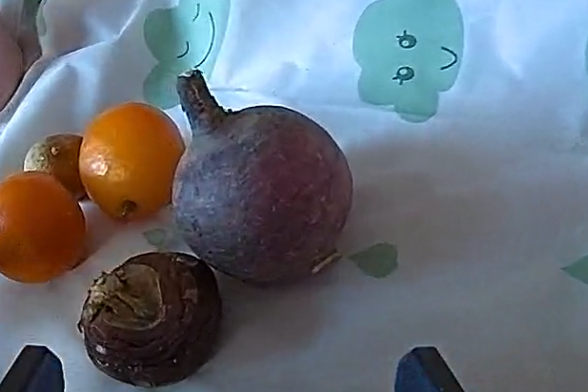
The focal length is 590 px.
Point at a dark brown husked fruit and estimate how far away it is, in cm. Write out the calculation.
Location: (150, 316)
Edges: (83, 340), (221, 299)
Apparent size = sqrt((221 - 83)**2 + (340 - 299)**2) = 144 px
Real size ~ 3.8 cm
Depth = focal length * real size / apparent size = 590 * 3.8 / 144 = 15.6 cm
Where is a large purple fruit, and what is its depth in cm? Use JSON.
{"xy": [262, 195], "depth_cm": 14.1}
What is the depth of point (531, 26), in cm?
19.1
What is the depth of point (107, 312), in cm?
14.7
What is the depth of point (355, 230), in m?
0.17
